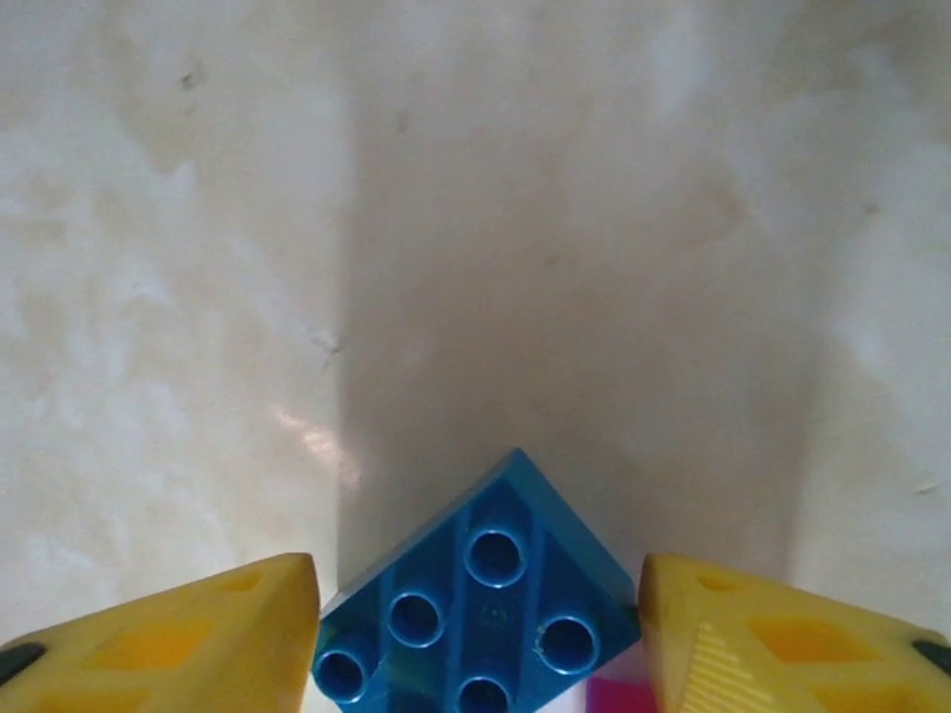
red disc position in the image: no red disc visible
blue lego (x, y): <483, 617>
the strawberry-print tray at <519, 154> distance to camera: no strawberry-print tray in view
